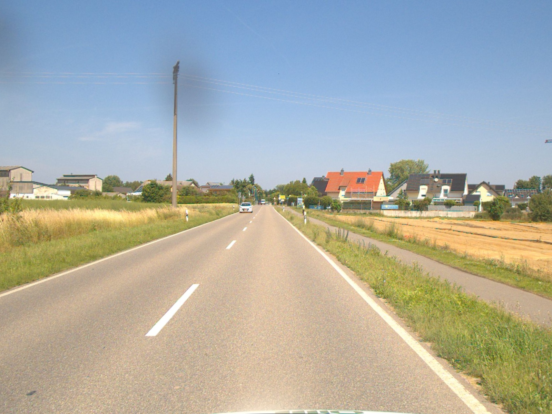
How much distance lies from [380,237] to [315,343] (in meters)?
29.1

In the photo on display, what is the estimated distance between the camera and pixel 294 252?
17460 mm

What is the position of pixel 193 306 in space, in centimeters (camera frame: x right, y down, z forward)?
(-121, 139, 821)

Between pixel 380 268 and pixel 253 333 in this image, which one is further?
pixel 380 268

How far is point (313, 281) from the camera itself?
36.7 ft

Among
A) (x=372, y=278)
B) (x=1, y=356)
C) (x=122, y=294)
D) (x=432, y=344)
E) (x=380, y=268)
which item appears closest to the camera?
(x=1, y=356)

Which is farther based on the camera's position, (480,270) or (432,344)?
(480,270)

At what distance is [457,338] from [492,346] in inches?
19.8

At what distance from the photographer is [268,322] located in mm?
7300

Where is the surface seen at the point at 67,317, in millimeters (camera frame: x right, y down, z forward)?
(-2799, 1416, 7568)

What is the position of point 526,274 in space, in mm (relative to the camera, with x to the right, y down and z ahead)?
(7526, 1933, 16556)

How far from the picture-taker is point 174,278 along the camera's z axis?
11.2m

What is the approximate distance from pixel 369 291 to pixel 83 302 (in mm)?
4890

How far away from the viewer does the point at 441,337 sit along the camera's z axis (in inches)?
250

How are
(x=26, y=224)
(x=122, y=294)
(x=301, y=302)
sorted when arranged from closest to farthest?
(x=301, y=302) < (x=122, y=294) < (x=26, y=224)

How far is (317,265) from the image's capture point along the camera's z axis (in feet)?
46.4

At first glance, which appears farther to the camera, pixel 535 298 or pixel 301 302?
pixel 535 298

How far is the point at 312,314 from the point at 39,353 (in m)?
3.66

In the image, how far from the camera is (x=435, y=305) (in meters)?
7.94

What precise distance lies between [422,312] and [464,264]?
484 inches

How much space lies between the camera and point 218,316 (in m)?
7.60

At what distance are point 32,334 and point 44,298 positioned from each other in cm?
267

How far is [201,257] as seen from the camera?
15.6m
